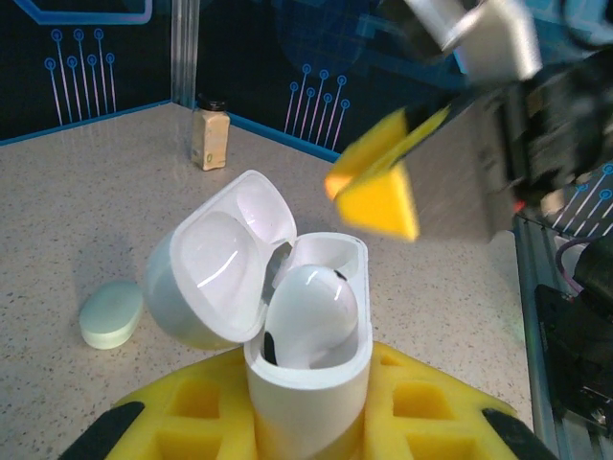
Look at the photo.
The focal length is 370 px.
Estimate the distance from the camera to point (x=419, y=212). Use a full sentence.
The image puts point (x=419, y=212) at a depth of 15.6 centimetres.
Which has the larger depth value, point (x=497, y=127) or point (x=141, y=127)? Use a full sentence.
In terms of distance to the camera, between point (x=497, y=127) and point (x=141, y=127) the larger belongs to point (x=141, y=127).
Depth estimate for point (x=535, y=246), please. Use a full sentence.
Point (x=535, y=246) has a depth from the camera of 58.7 centimetres.
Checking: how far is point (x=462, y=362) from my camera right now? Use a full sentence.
Looking through the camera, point (x=462, y=362) is about 36.2 centimetres away.
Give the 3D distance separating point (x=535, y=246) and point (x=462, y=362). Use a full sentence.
The Euclidean distance from point (x=535, y=246) to point (x=462, y=362) measures 32.6 centimetres.
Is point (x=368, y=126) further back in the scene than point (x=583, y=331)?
yep
